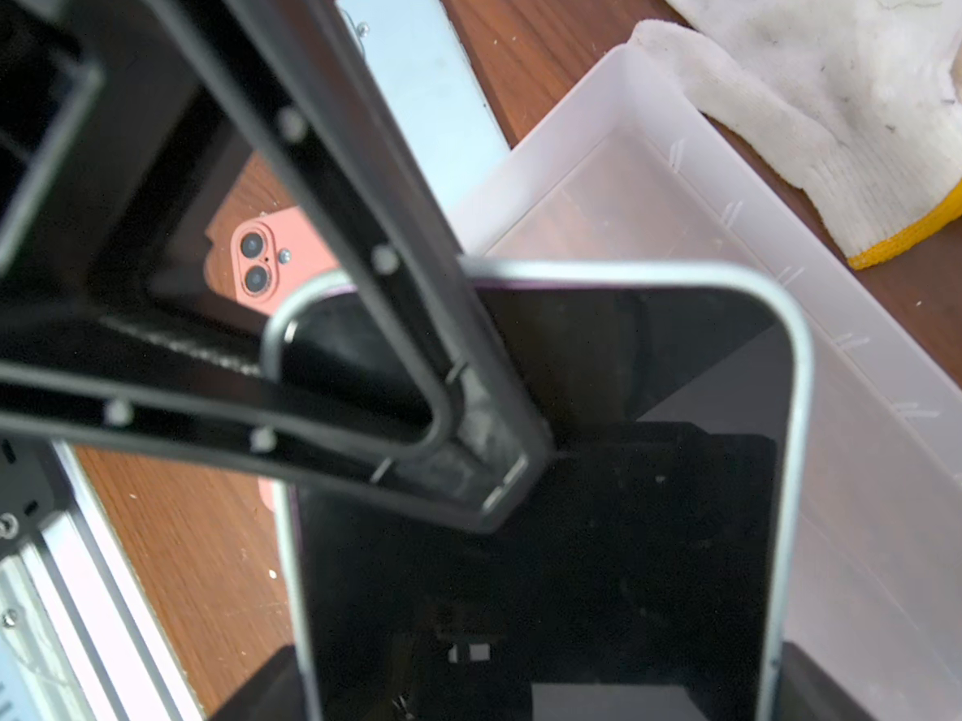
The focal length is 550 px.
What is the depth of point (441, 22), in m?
0.30
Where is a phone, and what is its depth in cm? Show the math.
Position in the image: (541, 683)
Endpoints: (284, 553), (788, 557)
Apparent size = sqrt((788 - 284)**2 + (557 - 553)**2) = 504 px
Physical size ~ 7.6 cm
Depth = focal length * physical size / apparent size = 550 * 7.6 / 504 = 8.3 cm
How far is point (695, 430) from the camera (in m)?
0.08
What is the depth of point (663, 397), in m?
0.08
